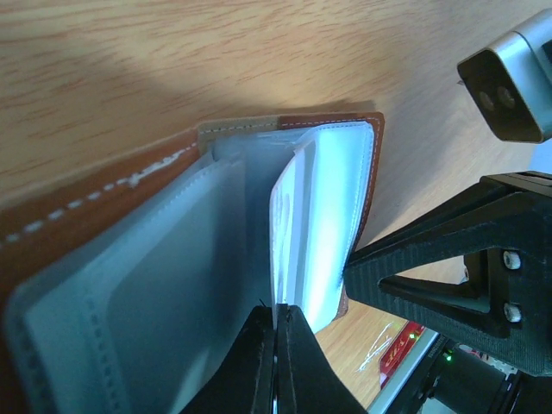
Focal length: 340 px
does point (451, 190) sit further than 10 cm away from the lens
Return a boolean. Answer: true
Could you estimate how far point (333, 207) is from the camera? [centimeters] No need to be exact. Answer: 13 cm
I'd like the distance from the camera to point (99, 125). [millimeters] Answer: 71 mm
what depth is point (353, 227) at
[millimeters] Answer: 147 mm
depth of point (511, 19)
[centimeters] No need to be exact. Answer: 22 cm
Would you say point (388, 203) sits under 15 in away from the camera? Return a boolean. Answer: true
